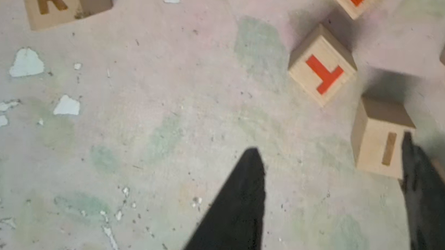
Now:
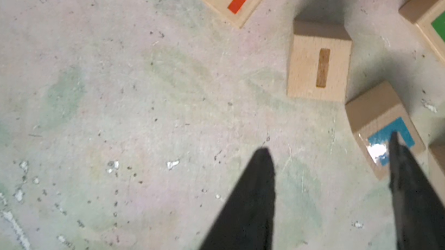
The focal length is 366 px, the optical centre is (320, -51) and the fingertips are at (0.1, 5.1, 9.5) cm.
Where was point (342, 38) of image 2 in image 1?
[407, 124]
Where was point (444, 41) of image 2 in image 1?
out of view
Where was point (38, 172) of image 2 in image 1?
[136, 198]
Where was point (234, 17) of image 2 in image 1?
[320, 97]
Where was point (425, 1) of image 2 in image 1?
out of view
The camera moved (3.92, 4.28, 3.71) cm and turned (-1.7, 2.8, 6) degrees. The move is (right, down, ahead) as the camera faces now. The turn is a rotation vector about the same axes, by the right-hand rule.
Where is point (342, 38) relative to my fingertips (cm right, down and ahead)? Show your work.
Same point in image 1: (407, 124)
Lens distortion: small
Corrected for the turn = (407, 124) rotated by (1.7, -2.8, -6) degrees = (404, 100)
Disparity in x = 404 - 342 = 62 px
Pixels from centre = 404 - 320 = 84 px
Depth = (focal length * move right - pixels from centre * move ahead) / disparity = (366 * 3.92 - 84 * 3.71) / 62 = (1434.72 - 311.64) / 62 = 1123.08 / 62 = 18.1 cm
Right of the camera: about 1.1 cm
Down from the camera: about 4.1 cm
From the fingertips = (right, down, depth) - fingertips = (1.1, 4.1, 18.1) - (0.1, 5.1, 9.5) = (1.0, -1.0, 8.6) cm
Between the fingers? no
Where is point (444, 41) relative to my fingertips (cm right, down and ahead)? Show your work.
Same point in image 1: out of view, so can't triangulate
Depth: about 18.5 cm
Right of the camera: about 6.3 cm
Down from the camera: about 4.3 cm
From the fingertips = (right, down, depth) - fingertips = (6.3, 4.3, 18.5) - (0.1, 5.1, 9.5) = (6.2, -0.8, 9.0) cm
Between the fingers? no
